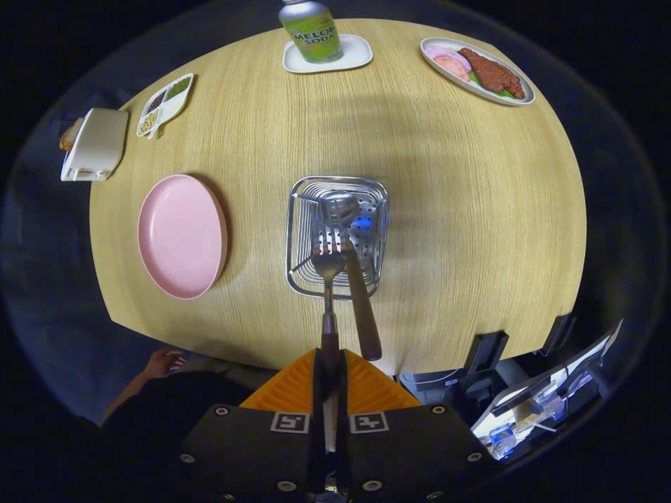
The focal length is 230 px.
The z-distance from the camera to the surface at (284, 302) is 11.5 inches.
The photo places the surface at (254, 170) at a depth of 10.5 inches.
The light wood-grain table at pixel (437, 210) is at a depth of 9.5 inches.
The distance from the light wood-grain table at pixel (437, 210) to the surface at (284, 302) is 9.2 inches.
